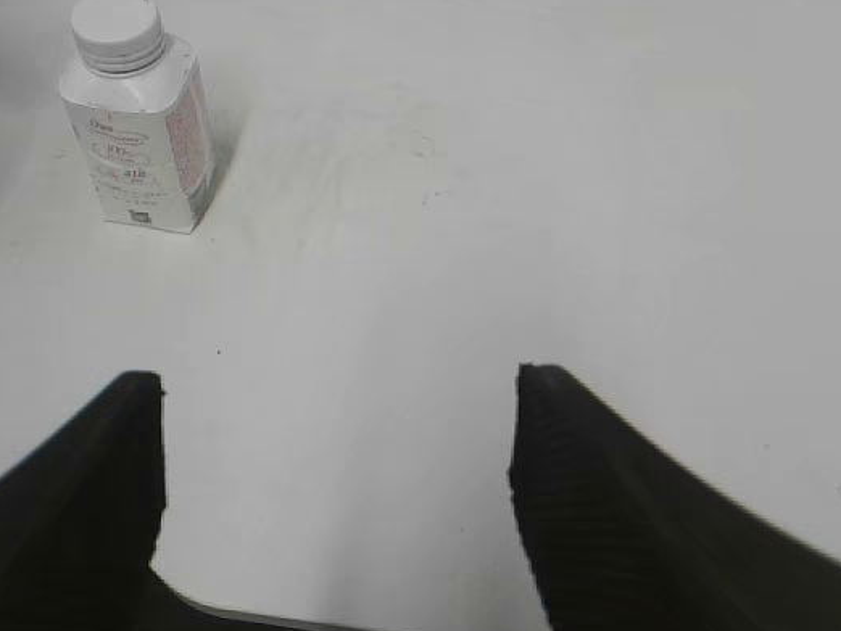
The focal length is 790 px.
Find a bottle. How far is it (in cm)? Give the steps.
Pixel: (144, 121)
Edge pixels: (72, 122), (204, 102)
Size in pixels = sqrt((204 - 72)^2 + (122 - 102)^2) = 134 px
Actual size: about 6.4 cm
Depth = focal length * actual size / size in pixels = 790 * 6.4 / 134 = 37.7 cm
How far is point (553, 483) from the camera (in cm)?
10.2
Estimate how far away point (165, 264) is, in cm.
42.4
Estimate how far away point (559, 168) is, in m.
0.464
